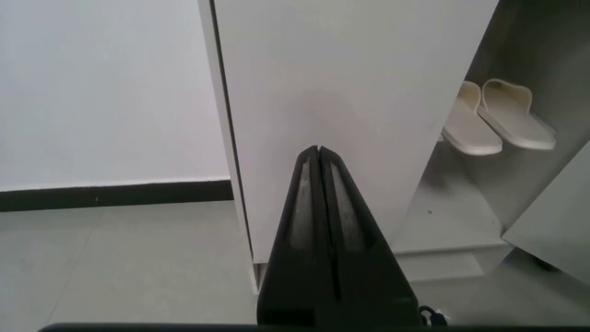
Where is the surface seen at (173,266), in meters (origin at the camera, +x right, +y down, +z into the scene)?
(-0.280, 0.226, 0.700)

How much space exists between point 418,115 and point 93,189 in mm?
787

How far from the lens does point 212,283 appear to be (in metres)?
0.676

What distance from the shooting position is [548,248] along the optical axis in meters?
0.540

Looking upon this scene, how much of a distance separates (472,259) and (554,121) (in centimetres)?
36.3

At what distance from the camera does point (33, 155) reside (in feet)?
2.281

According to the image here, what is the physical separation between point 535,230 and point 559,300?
0.916ft

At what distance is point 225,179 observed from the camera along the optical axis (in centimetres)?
78.1

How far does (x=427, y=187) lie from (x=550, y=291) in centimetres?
36.7

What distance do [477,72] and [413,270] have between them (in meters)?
0.458

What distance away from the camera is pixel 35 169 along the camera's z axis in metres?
0.722

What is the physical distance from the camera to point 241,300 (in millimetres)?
652

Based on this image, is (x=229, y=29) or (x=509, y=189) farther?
(x=509, y=189)

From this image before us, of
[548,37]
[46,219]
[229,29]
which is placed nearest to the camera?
[229,29]

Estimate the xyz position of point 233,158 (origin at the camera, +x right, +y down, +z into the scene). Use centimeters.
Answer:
(-6.9, -1.3, 34.5)

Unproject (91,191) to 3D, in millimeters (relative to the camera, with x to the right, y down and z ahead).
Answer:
(-520, 56, 771)

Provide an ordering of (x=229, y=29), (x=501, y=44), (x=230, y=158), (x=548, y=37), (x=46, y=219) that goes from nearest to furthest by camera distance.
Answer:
(x=229, y=29)
(x=230, y=158)
(x=548, y=37)
(x=501, y=44)
(x=46, y=219)

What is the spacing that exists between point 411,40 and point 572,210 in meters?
0.434

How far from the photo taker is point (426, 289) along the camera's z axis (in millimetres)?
680

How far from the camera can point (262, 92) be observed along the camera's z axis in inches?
11.75

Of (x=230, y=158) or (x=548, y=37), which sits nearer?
(x=230, y=158)

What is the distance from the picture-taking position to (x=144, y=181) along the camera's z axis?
77.1 cm

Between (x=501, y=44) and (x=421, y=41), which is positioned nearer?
(x=421, y=41)
